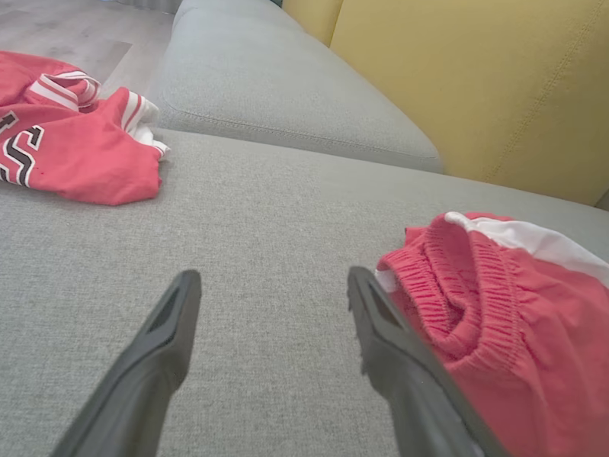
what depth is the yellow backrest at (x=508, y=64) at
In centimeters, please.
69.4 cm
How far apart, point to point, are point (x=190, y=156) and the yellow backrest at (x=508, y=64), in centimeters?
61.6 cm
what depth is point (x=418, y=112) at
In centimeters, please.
91.0 cm
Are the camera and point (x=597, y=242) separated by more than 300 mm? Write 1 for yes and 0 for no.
1
